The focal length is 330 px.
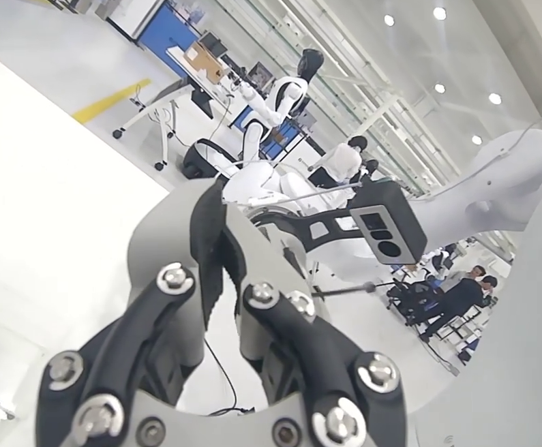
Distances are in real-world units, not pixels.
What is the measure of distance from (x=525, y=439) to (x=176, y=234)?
0.411m

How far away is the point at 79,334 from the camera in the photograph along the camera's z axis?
328 millimetres

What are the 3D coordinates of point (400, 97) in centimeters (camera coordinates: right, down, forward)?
(210.4, -206.2, 555.8)

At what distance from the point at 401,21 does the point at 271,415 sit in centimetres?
593.8

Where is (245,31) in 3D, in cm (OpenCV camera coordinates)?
(-39.7, -321.1, 524.1)

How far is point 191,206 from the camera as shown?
10.4cm

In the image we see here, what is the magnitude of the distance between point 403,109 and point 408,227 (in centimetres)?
609.8

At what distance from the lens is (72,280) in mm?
367

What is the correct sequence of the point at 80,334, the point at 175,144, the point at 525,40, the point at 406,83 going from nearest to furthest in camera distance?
1. the point at 80,334
2. the point at 175,144
3. the point at 525,40
4. the point at 406,83

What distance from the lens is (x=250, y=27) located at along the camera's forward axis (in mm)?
5217

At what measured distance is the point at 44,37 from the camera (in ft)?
8.616

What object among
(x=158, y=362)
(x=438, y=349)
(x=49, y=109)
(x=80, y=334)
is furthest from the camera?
(x=438, y=349)

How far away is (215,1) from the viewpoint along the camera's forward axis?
498.9 cm

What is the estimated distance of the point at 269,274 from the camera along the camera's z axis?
0.097 meters

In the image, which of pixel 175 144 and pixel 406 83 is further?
pixel 406 83

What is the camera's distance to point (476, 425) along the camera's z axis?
1.243 feet

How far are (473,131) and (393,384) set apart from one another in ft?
22.049

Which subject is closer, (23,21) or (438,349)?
(23,21)

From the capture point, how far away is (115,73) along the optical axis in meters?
3.501

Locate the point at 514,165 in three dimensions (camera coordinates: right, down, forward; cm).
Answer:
(32.8, -7.9, 47.7)

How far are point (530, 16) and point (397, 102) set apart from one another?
7.224 ft

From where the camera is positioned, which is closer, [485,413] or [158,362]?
[158,362]

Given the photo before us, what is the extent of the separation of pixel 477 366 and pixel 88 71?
359.7 cm
